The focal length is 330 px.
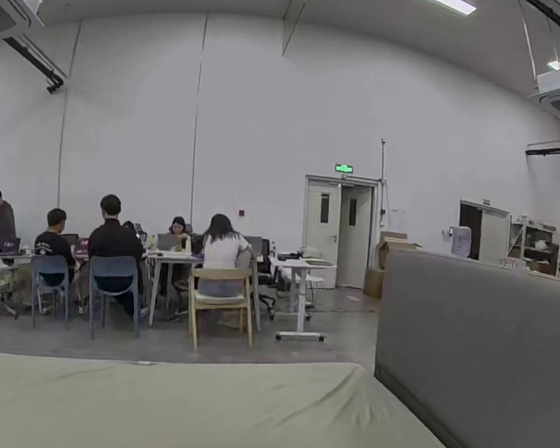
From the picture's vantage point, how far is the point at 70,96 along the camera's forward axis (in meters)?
5.373

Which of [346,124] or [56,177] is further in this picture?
[346,124]

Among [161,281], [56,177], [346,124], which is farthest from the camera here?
[346,124]

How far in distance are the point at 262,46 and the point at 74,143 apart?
4.014 metres

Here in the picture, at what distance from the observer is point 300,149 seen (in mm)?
6226

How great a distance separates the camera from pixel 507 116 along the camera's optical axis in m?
7.371

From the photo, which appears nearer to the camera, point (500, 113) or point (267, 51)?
point (267, 51)

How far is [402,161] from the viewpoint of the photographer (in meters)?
6.672

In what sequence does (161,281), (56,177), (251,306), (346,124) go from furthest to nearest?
(346,124) → (56,177) → (161,281) → (251,306)

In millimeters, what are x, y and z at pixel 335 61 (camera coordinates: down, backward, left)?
(-3417, -6404, -1146)

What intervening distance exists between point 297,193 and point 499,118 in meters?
5.958

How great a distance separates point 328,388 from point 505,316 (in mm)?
687

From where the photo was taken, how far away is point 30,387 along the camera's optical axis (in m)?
0.833

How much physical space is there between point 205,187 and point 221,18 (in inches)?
141.20

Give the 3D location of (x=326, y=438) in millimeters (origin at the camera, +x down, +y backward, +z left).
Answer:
(571, -756, -138)

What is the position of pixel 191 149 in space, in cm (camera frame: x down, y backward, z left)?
(-139.0, -582.2, 155.4)

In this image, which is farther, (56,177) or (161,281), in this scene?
(56,177)

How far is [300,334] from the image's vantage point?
3.083 metres

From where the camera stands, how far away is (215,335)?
310.9 cm

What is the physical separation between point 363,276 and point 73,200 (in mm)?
5890

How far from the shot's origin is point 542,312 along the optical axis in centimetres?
53.0

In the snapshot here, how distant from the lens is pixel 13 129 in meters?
5.110

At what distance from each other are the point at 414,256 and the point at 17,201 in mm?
6870
